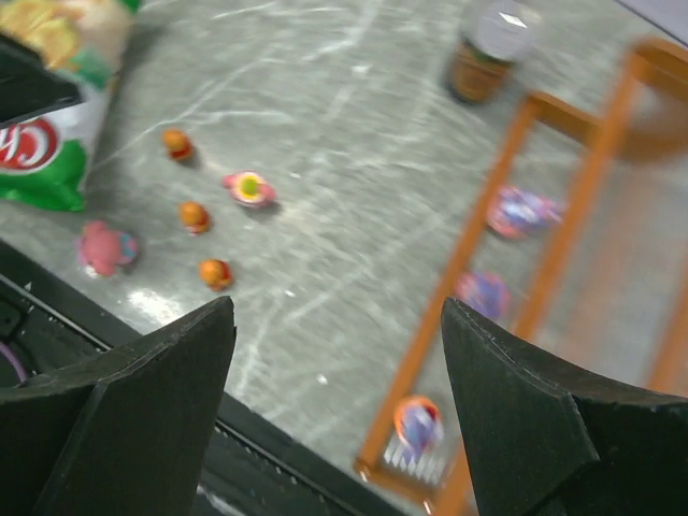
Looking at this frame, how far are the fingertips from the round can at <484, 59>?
approx 0.394 m
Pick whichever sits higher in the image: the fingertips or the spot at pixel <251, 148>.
the spot at pixel <251, 148>
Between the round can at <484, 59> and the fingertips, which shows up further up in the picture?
the round can at <484, 59>
